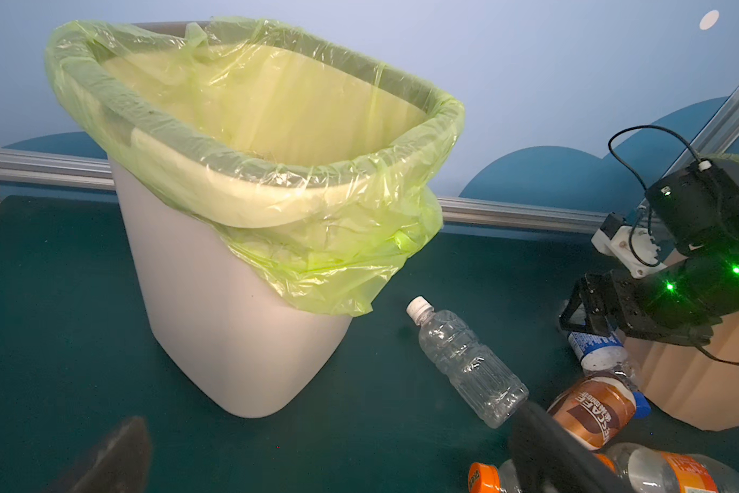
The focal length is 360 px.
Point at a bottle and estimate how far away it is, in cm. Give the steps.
Position in the image: (486, 382)
Endpoints: (445, 373), (478, 341)
Span in pixels = √((478 - 445)² + (373 - 341)²) = 46 px
True span ≈ 5.3 cm
Depth = focal length × true span / span in pixels = 360 × 5.3 / 46 = 41.5 cm
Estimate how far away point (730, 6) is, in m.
0.501
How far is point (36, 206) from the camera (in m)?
0.516
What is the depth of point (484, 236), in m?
0.698
